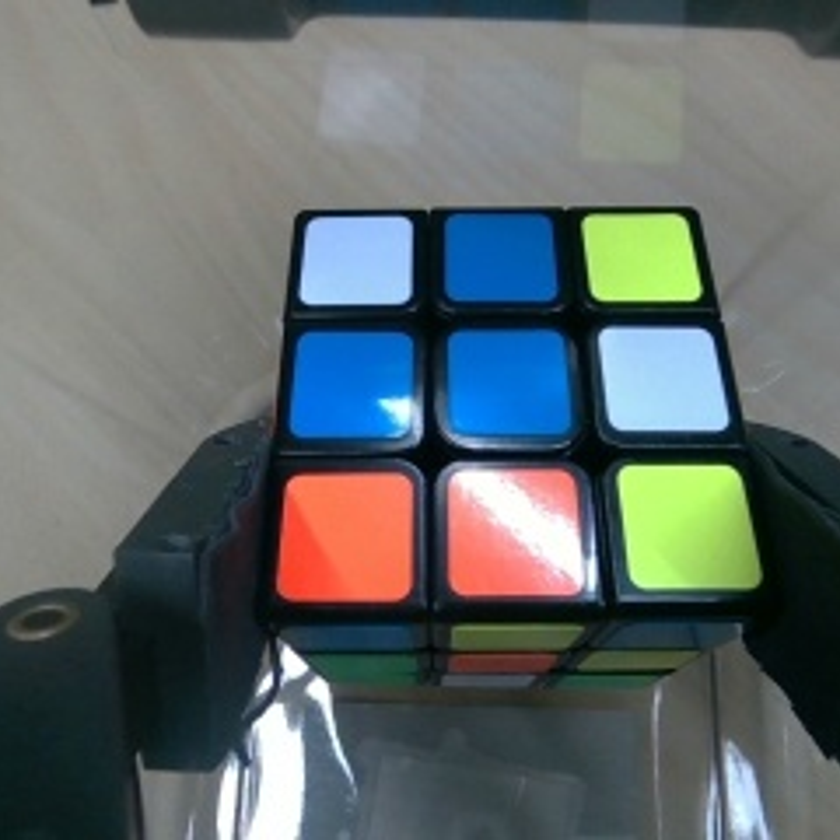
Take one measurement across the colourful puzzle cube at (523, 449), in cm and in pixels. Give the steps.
True size ≈ 5.4 cm
Edges: (274, 449), (743, 449)
Apparent size = 743 - 274 = 469 px
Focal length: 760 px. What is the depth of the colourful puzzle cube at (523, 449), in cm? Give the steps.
Distance = focal length × true size / apparent size = 760 × 5.4 / 469 = 8.8 cm
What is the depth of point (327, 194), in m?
0.192
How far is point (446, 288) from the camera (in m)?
0.097
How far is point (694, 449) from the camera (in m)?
0.087
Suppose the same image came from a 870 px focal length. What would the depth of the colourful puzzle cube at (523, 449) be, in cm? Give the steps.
Distance = focal length × true size / apparent size = 870 × 5.4 / 469 = 10.0 cm
